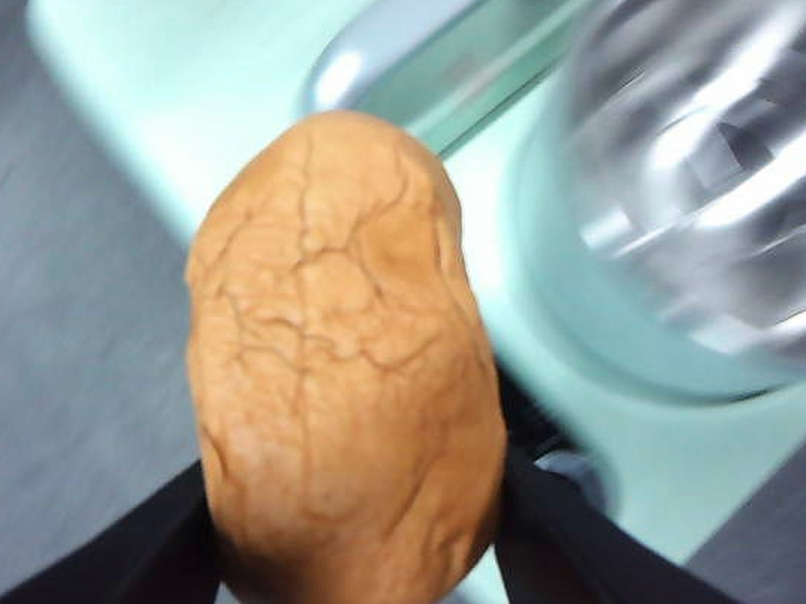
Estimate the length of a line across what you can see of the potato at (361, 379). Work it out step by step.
Real span ≈ 4.6 cm
Edge pixels: (197, 408), (490, 358)
Apparent span = √((490 − 197)² + (408 − 358)²) = 297 px
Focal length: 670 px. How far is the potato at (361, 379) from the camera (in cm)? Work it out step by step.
Depth = focal length × real span ÷ apparent span = 670 × 4.6 ÷ 297 = 10.4 cm
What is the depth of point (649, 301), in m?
0.195
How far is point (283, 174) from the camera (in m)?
0.109
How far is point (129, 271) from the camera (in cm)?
34.8
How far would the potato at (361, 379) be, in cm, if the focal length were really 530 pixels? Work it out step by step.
Depth = focal length × real span ÷ apparent span = 530 × 4.6 ÷ 297 = 8.2 cm
